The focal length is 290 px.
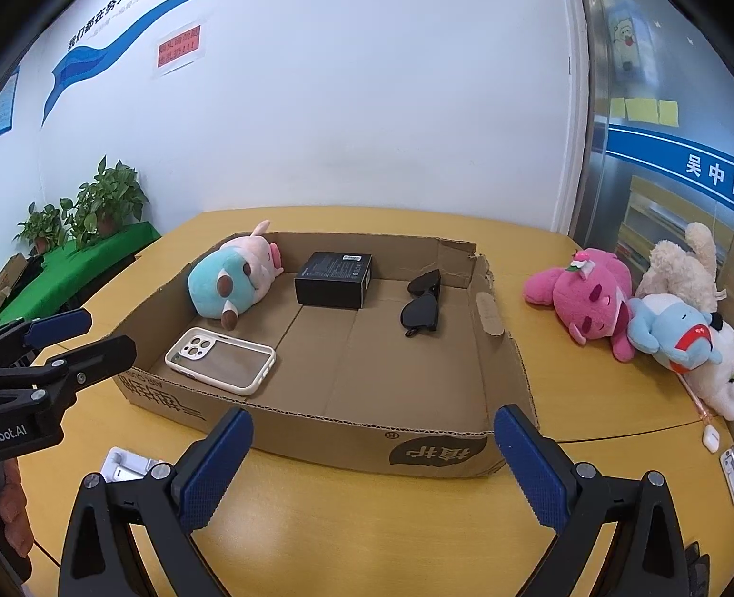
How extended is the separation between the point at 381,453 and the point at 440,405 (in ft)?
0.36

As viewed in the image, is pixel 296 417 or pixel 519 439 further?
pixel 296 417

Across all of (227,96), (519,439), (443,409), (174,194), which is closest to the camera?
(519,439)

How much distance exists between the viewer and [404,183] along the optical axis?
875 mm

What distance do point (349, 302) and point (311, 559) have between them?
0.33m

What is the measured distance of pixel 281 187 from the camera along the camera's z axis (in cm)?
93.2

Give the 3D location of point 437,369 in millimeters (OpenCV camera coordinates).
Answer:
(82, 82, 326)

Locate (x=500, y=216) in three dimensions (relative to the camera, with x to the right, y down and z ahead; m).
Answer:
(0.437, -0.278, 0.876)

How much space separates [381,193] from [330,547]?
914 millimetres

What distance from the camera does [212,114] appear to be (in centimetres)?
79.4

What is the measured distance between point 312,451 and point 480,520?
0.512 ft

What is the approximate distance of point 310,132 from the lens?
2.686ft

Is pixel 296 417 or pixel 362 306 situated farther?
pixel 362 306

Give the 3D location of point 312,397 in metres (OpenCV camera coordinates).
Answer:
(-0.058, 0.103, 0.293)

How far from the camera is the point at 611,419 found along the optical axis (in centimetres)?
24.6

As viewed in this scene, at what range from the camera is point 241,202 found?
38.47 inches

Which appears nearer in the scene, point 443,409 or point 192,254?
point 443,409

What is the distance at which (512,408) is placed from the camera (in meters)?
0.10

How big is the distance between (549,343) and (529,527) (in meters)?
0.28

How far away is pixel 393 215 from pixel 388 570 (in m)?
0.83

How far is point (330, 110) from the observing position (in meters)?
0.77

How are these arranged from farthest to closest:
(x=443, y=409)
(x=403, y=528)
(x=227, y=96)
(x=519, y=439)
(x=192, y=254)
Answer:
(x=227, y=96), (x=192, y=254), (x=443, y=409), (x=403, y=528), (x=519, y=439)

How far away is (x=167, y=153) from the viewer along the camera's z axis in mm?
879
